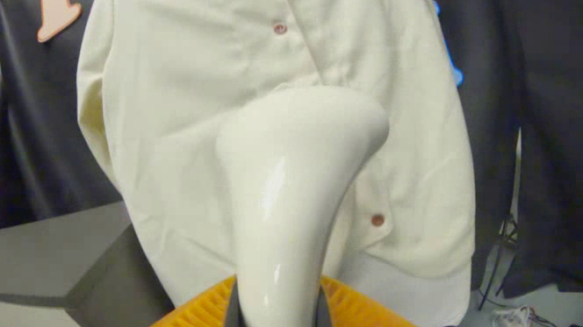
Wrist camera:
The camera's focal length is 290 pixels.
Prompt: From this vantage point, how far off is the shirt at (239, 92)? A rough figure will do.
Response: 263 mm

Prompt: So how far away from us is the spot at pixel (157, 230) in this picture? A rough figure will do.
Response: 263 mm

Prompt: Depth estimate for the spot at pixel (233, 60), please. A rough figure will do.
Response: 260 mm

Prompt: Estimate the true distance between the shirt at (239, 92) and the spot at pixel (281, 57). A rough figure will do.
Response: 58 mm

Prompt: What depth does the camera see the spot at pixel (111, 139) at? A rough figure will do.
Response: 255 mm

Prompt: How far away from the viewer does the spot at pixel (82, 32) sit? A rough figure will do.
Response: 500 mm

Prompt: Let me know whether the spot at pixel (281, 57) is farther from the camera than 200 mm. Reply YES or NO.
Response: YES

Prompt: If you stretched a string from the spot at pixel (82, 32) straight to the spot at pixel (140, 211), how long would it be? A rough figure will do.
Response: 610 mm

